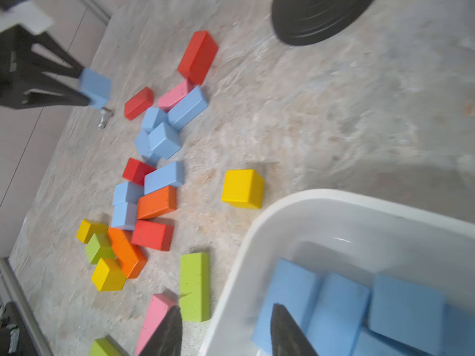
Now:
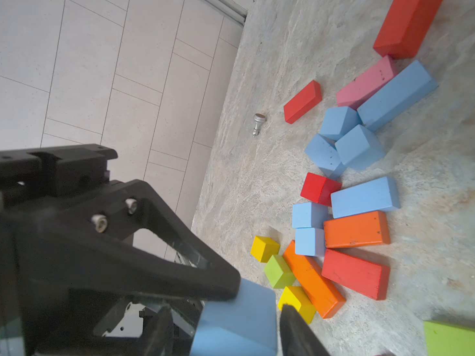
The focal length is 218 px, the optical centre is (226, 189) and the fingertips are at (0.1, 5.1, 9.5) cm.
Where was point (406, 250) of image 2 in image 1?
[183, 212]
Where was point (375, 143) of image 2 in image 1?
[174, 138]
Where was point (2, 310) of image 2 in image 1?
out of view
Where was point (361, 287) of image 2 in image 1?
[154, 243]
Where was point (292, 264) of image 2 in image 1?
[112, 239]
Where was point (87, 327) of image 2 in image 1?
out of view
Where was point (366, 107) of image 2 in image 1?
[172, 112]
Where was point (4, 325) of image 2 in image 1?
out of view
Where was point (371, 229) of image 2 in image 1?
[163, 199]
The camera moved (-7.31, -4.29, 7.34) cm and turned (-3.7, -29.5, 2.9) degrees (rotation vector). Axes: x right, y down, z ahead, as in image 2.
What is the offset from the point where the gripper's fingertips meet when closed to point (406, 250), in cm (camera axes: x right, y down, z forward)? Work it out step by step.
In image 1: (183, 212)
Lens distortion: small
Without the rotation = (183, 212) rotated by (3.7, 29.5, -2.9) degrees = (299, 197)
Disparity in x = 299 - 406 = -107 px
Pixels from centre = 299 - 226 = 73 px
Depth = (focal length * move right - pixels from centre * move ahead) / disparity = (218 * (-7.31) - 73 * 7.34) / (-107) = (-1593.58 - 535.82) / (-107) = -2129.4 / (-107) = 19.9 cm
Right of the camera ≈ 16.5 cm
Down from the camera ≈ 5.1 cm
Offset = (right, down, depth) - fingertips = (16.5, 5.1, 19.9) - (0.1, 5.1, 9.5) = (16.4, 0.0, 10.4) cm
Between the fingers? no
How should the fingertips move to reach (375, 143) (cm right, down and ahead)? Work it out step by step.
In image 1: (174, 138)
Lens distortion: small
Without the rotation = (174, 138) rotated by (3.7, 29.5, -2.9) degrees = (286, 122)
Disparity in x = 286 - 375 = -89 px
Pixels from centre = 286 - 226 = 60 px
Depth = (focal length * move right - pixels from centre * move ahead) / disparity = (218 * (-7.31) - 60 * 7.34) / (-89) = (-1593.58 - 440.4) / (-89) = -2033.98 / (-89) = 22.9 cm
Right of the camera ≈ 15.8 cm
Down from the camera ≈ -4.5 cm
Offset = (right, down, depth) - fingertips = (15.8, -4.5, 22.9) - (0.1, 5.1, 9.5) = (15.7, -9.6, 13.4) cm
Between the fingers? no
